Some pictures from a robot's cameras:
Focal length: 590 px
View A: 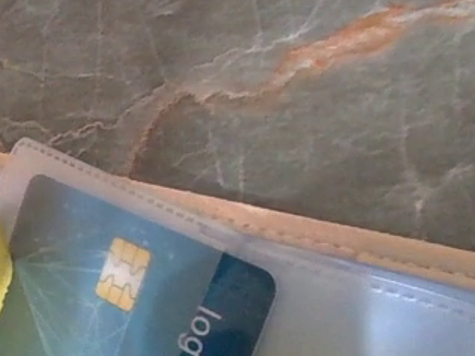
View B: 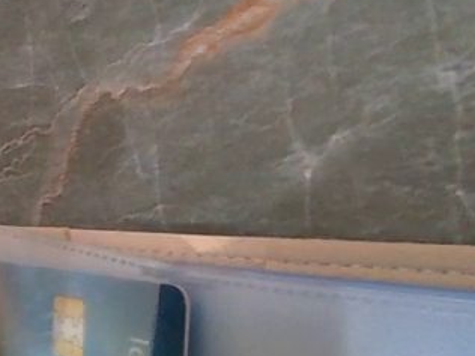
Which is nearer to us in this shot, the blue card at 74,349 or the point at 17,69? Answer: the blue card at 74,349
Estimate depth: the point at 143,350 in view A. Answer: 3.7 inches
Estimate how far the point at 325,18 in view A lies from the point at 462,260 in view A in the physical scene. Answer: 1.6 inches
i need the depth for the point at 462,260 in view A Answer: 3.3 inches
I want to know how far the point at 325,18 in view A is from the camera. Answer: 3.8 inches
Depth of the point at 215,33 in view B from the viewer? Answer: 3.8 inches
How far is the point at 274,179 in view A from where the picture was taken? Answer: 3.8 inches
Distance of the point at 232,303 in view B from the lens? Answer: 3.4 inches
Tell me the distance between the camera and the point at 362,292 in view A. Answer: 3.3 inches
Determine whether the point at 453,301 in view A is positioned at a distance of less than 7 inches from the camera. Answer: yes
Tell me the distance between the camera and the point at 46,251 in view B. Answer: 4.2 inches
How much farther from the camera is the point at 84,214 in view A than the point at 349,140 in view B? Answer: 0.8 inches
